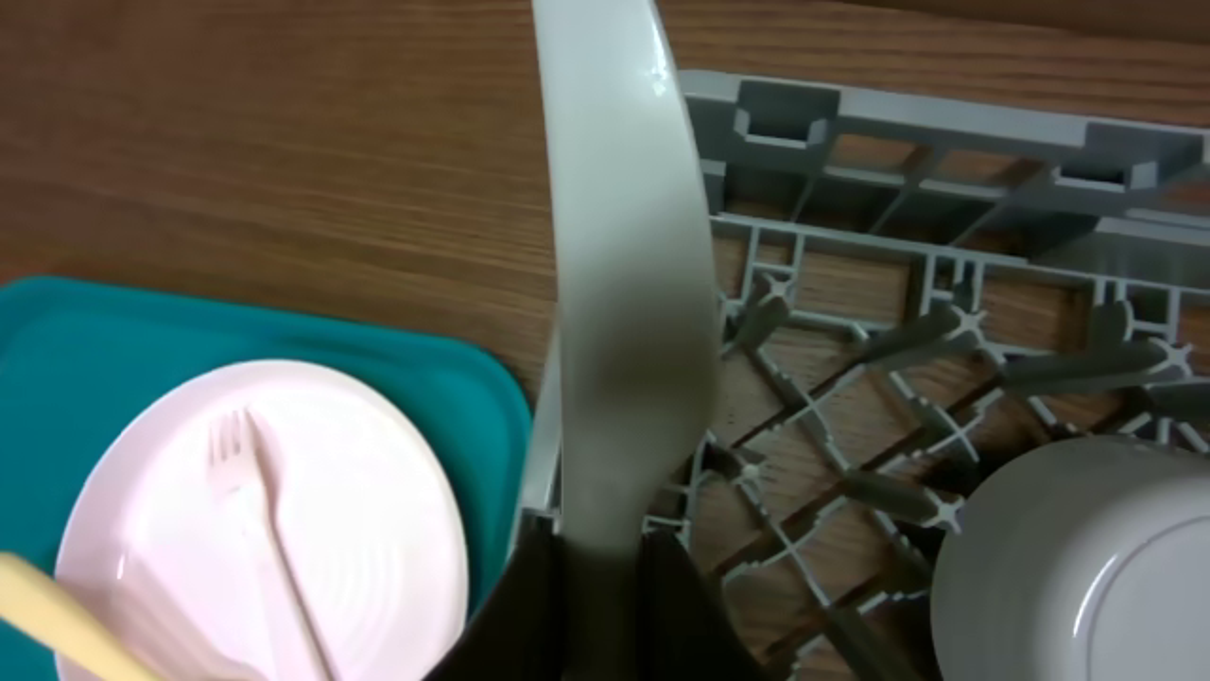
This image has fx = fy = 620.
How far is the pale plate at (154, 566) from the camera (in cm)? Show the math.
Actual size ≈ 17.6 cm
Edge pixels: (71, 518), (460, 522)
Size in pixels = √((460 - 71)² + (522 - 518)²) = 389 px
Distance from the camera = focal length · actual size / size in pixels = 620 · 17.6 / 389 = 28.1 cm
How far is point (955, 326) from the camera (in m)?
0.170
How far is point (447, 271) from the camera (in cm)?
29.2
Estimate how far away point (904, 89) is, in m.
0.278
